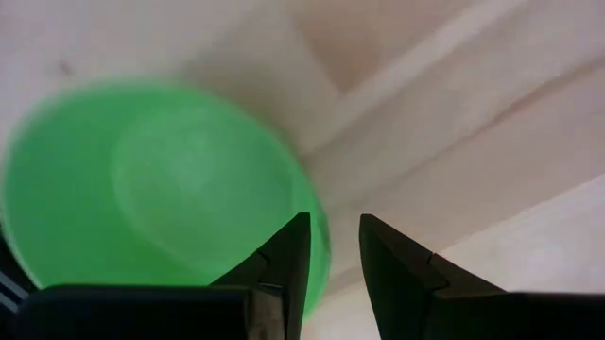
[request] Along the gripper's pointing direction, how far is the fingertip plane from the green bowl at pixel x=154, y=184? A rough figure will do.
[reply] 2 in
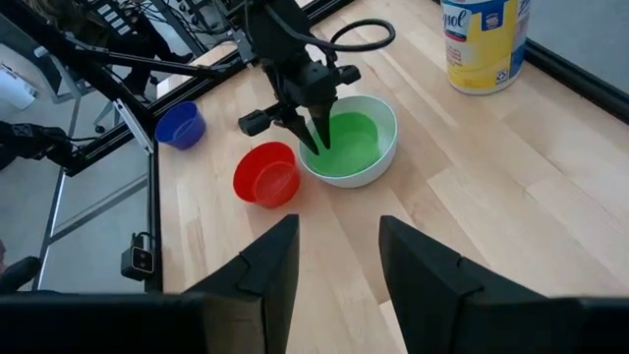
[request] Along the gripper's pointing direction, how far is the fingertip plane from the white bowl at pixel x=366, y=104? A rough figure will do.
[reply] 17 in
